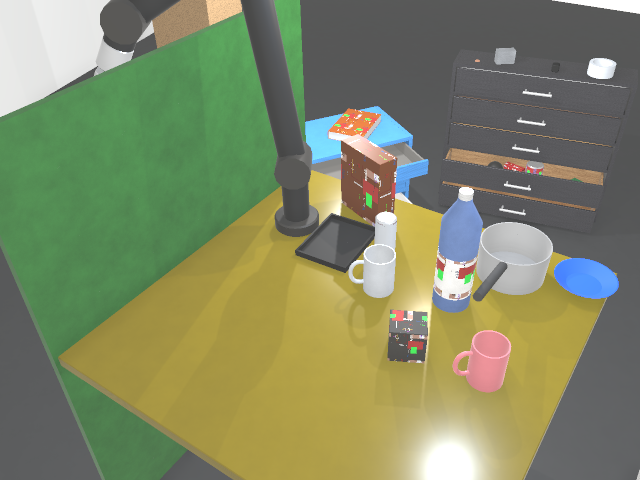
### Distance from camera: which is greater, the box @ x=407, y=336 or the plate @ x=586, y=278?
The plate

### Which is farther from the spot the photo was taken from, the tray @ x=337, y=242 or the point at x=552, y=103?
The point at x=552, y=103

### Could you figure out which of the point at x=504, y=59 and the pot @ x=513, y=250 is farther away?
The point at x=504, y=59

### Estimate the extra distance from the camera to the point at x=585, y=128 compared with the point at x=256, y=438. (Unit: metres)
1.40 m

